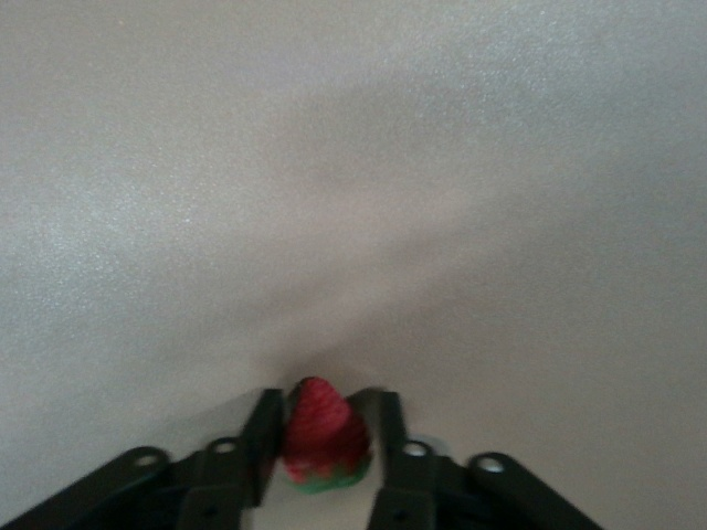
**open gripper how much for the small red strawberry?
(1) 0.053 m (2) 0.029 m (3) 0.015 m**
(2) 0.029 m

**How much distance separates the camera from the small red strawberry?
(1) 0.141 m (2) 0.074 m**
(1) 0.141 m

